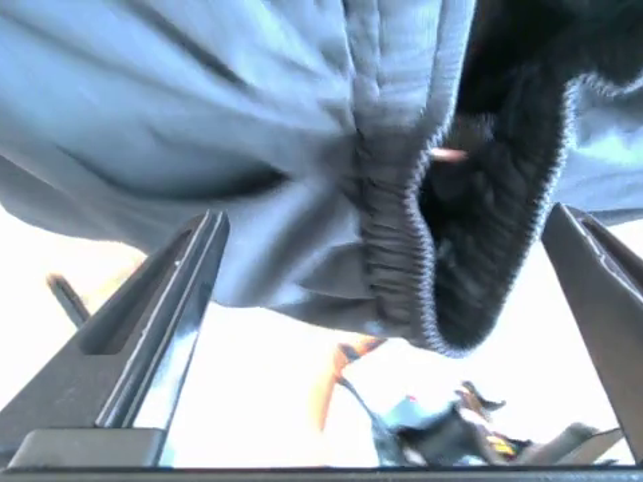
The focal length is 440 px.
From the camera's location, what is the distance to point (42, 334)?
1.22 meters

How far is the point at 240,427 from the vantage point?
1.16 meters

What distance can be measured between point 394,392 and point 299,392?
13.06 inches

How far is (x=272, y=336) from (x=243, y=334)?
80mm

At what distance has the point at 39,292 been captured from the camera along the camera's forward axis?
4.074 ft

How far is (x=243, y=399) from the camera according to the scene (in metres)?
1.18

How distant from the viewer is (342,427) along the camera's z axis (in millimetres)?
926

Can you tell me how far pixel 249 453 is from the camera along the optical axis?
1139mm

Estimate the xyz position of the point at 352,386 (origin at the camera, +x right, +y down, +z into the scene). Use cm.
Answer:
(7.0, 32.0, 95.6)

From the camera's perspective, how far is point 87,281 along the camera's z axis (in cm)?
114.8

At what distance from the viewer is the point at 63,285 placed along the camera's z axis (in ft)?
4.01

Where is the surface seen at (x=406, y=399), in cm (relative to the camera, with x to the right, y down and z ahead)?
(18.5, 34.5, 93.4)

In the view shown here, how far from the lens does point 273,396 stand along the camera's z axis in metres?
1.18

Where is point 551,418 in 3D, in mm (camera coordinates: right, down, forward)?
(524, 406, 953)
